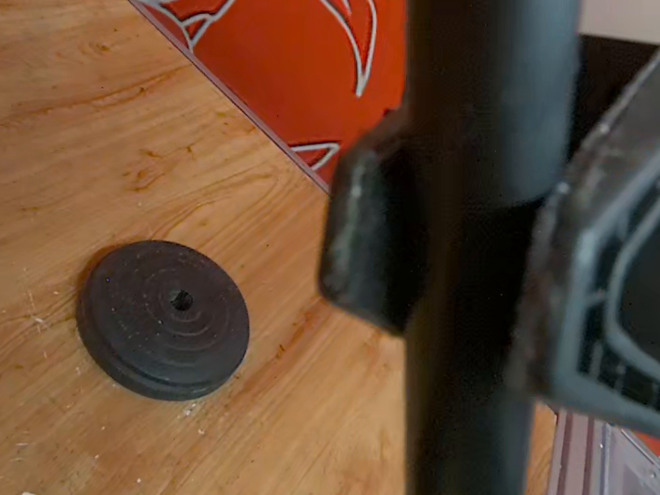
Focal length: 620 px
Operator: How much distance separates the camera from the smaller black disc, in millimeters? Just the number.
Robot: 403
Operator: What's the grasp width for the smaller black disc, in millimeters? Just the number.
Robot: 110
